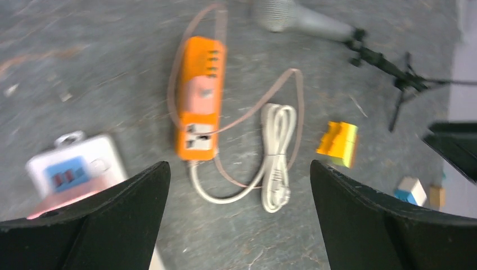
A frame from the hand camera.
**Depth from the camera, the yellow cube adapter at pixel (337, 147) as reference: is the orange USB hub farther or closer?
Options: farther | closer**
closer

**Which side of the image would the yellow cube adapter move toward on its way to the orange USB hub, the left or the right?
Options: right | left**
left

**Is the yellow cube adapter too wide for fingers limited to a 30 mm opening?
Options: Yes | No**
Yes

**To place the orange USB hub at the yellow cube adapter, would a person move it down or up in the picture?
Options: up | down**
down

